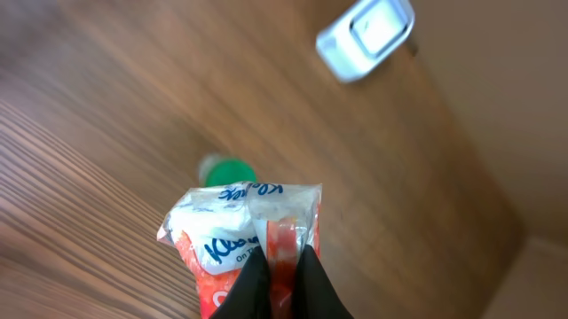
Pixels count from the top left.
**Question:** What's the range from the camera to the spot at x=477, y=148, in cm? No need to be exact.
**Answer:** Approx. 67 cm

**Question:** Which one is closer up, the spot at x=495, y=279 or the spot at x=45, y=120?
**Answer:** The spot at x=45, y=120

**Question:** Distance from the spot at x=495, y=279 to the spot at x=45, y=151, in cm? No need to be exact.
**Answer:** Approx. 101 cm

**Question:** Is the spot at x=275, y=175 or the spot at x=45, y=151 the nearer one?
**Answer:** The spot at x=45, y=151

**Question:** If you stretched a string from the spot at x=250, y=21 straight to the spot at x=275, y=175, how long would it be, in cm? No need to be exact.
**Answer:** Approx. 24 cm

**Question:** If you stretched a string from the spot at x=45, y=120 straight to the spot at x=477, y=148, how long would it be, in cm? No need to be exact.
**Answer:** Approx. 81 cm

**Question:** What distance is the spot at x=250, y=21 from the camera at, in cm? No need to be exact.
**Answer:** Approx. 43 cm

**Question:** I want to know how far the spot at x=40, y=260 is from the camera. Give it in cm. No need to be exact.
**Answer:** Approx. 36 cm

